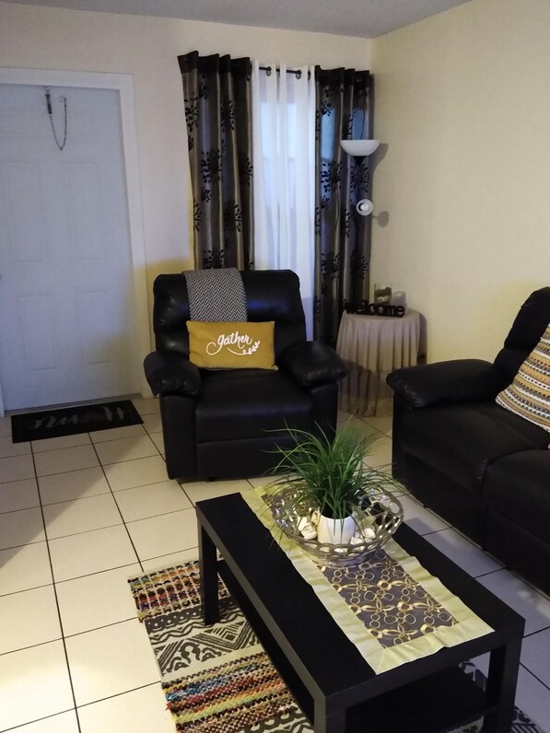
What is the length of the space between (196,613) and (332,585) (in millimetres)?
769

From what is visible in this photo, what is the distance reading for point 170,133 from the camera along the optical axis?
12.9ft

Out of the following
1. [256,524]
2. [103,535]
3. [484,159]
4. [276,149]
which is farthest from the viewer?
[276,149]

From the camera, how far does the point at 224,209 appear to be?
4.06 meters

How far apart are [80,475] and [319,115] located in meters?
2.75

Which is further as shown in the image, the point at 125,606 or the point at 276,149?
the point at 276,149

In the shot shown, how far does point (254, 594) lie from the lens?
1.57 meters

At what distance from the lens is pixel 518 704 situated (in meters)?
1.76

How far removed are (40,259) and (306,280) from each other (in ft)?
5.84

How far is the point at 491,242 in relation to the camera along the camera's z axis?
3400 millimetres

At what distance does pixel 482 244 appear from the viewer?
347 cm

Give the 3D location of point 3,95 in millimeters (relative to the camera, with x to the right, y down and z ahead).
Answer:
(-1587, -1585, 3614)

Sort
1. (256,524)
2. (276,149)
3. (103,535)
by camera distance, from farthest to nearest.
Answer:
(276,149) > (103,535) > (256,524)

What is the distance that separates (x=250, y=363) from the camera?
3.35 meters

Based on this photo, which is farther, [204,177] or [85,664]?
[204,177]

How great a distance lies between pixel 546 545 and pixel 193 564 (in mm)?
1290

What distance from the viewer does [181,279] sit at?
3.55 m

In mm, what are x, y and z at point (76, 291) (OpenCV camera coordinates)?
(-1298, -492, 4052)

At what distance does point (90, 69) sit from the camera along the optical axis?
12.0 ft

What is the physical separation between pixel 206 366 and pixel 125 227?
1319 mm

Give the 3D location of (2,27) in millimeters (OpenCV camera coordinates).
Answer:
(-1521, -1893, 3451)

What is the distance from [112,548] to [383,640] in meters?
1.47

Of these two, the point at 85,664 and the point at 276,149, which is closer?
the point at 85,664
